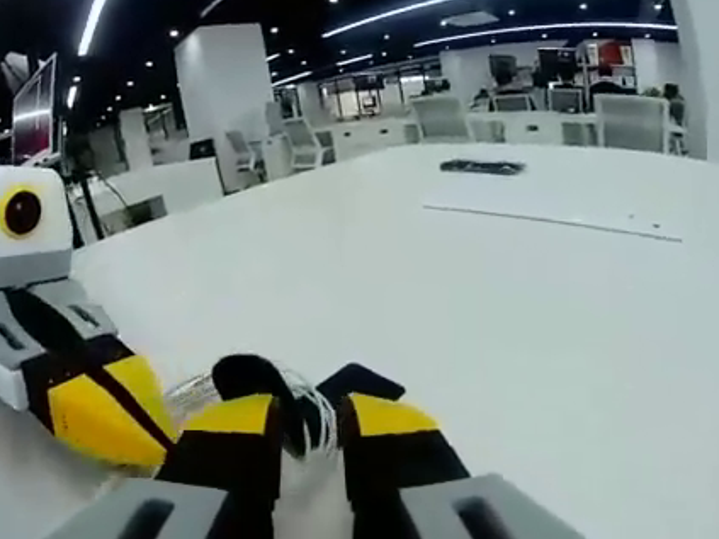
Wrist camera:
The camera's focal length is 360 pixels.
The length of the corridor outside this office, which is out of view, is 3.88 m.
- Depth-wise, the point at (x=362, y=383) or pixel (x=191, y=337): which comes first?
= point at (x=362, y=383)
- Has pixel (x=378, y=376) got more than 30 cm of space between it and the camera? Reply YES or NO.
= NO.
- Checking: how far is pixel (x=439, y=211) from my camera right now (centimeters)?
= 39.3
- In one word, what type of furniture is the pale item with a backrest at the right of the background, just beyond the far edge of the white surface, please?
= Chair
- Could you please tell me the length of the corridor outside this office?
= The corridor outside this office is 3.88 m long.
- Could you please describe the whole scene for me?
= A robot gripper with black and yellow fingers is holding a dark item with pale, thin strands over a white surface, while another yellow, black and grey robotic part is visible on the left. Behind it is an open office with desks, pale chairs and screens. The ceiling is dark, with long strip lights and small round lights.
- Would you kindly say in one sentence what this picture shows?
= The picture shows a robot gripper working at a white tabletop in an open-plan office.
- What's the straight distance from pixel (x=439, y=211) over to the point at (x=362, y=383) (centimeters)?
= 27.5
